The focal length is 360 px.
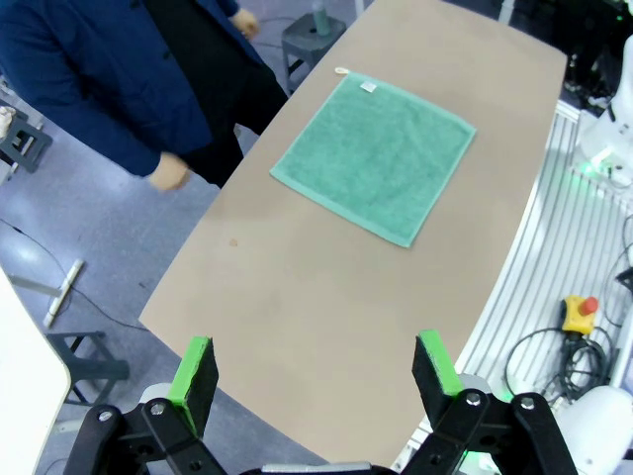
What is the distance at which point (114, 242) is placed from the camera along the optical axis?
184.5 centimetres

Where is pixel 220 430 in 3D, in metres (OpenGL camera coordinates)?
(-0.440, -0.864, -1.465)

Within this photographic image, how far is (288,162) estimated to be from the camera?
773 mm

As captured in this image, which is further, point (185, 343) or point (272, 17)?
point (272, 17)

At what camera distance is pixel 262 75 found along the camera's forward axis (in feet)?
3.18

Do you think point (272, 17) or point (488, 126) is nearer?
point (488, 126)

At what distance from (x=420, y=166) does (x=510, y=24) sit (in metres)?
2.12

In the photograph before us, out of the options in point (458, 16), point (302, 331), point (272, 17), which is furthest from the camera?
point (272, 17)

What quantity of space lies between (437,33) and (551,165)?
1.579 feet

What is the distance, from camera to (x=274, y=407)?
62.3 centimetres

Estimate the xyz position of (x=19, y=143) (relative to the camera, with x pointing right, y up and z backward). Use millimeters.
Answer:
(-2562, 864, -2256)

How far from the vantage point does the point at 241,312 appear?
68.9 cm

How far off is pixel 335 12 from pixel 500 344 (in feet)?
7.62

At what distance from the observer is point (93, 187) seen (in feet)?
6.58

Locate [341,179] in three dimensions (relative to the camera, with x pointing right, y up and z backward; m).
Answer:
(0.055, 0.134, -0.741)

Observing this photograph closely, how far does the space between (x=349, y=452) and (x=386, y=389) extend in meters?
0.14

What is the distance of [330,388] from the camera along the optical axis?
619 millimetres

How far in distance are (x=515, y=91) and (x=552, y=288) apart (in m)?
0.49

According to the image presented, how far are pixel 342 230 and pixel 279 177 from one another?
7.26 inches

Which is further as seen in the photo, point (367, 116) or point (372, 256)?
point (367, 116)

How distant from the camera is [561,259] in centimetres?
74.3

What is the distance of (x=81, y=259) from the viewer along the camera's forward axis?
1.84 m

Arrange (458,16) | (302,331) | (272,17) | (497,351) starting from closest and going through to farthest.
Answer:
(302,331)
(497,351)
(458,16)
(272,17)
